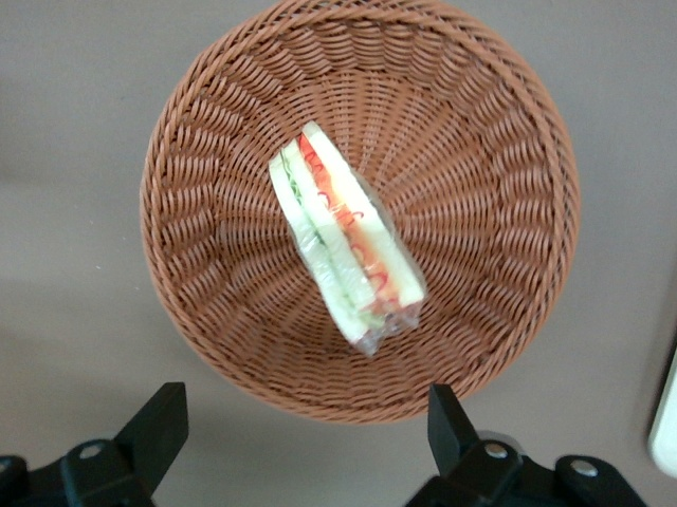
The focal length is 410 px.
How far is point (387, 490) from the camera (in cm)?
38.6
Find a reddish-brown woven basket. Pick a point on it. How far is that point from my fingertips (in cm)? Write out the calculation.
Where the fingertips would meet: pixel (310, 390), depth ≈ 16.3 cm
Reddish-brown woven basket: pixel (431, 106), depth ≈ 29.2 cm
Ahead = object depth − fingertip depth = 29.2 − 16.3 = 12.9 cm
Right of the fingertips ≈ 7.6 cm
Down from the fingertips ≈ -16.2 cm
Straight-line distance = √(ahead² + right² + down²) = √(12.9² + 7.6² + (-16.2)²) = 22.1 cm
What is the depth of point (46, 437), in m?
0.386
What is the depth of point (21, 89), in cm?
31.2
